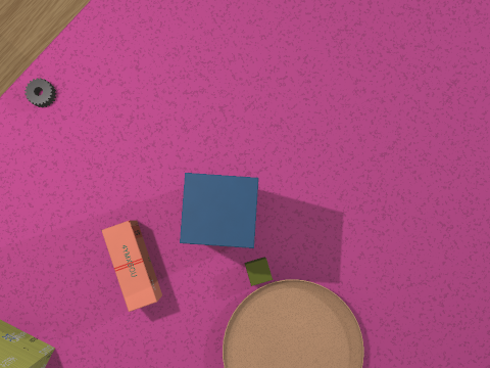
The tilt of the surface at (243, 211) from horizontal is 0°.
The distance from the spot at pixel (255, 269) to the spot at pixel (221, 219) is 15 cm.
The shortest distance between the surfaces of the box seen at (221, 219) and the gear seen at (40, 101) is 21 cm.
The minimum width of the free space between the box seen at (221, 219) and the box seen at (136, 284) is 6 cm.
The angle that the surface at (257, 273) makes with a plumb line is 90°.
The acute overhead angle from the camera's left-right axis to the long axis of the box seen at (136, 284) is 71°.
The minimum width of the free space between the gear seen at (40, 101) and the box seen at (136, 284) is 18 cm.
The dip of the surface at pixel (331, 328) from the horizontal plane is 0°.
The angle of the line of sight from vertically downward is 4°.
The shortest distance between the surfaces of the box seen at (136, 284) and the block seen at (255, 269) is 11 cm.
